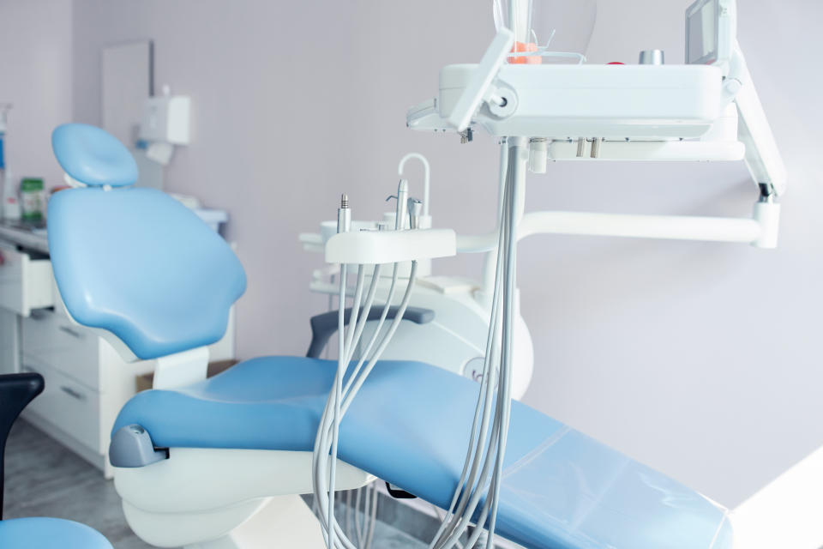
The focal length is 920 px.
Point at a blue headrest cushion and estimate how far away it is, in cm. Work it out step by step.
Position in the image: (93, 156)
Edges: (51, 133), (136, 179)
Size in the image = sqrt((136 - 51)^2 + (179 - 133)^2) = 97 px
Real size ≈ 26.9 cm
Distance from the camera = focal length * real size / size in the image = 920 * 26.9 / 97 = 255.1 cm
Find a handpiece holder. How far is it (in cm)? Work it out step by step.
Position in the image: (389, 246)
Edges: (326, 250), (456, 243)
Size in the image = sqrt((456 - 326)^2 + (250 - 243)^2) = 130 px
Real size ≈ 24.2 cm
Distance from the camera = focal length * real size / size in the image = 920 * 24.2 / 130 = 171.3 cm
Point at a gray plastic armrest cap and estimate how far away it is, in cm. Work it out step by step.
Position in the image: (134, 448)
Edges: (111, 443), (168, 455)
Size in the image = sqrt((168 - 111)^2 + (455 - 443)^2) = 58 px
Real size ≈ 13.3 cm
Distance from the camera = focal length * real size / size in the image = 920 * 13.3 / 58 = 211.0 cm
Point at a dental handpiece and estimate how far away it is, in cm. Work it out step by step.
Position in the image: (402, 204)
Edges: (399, 230), (404, 179)
Size in the image = sqrt((404 - 399)^2 + (230 - 179)^2) = 51 px
Real size ≈ 10.5 cm
Distance from the camera = focal length * real size / size in the image = 920 * 10.5 / 51 = 189.4 cm
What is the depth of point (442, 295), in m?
2.515
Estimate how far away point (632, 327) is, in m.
2.795
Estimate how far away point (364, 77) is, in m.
3.403
